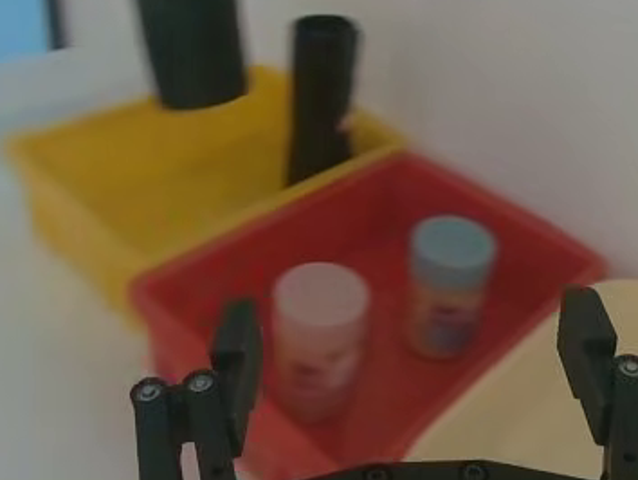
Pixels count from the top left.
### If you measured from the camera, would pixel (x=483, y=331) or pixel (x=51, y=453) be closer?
Pixel (x=51, y=453)

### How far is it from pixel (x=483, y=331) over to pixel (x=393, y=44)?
Roughly 22.2 cm

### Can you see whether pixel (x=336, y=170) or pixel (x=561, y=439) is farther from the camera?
Pixel (x=336, y=170)

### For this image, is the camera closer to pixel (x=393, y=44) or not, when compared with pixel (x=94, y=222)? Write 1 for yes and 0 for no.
0

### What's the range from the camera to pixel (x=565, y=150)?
Roughly 44.6 cm

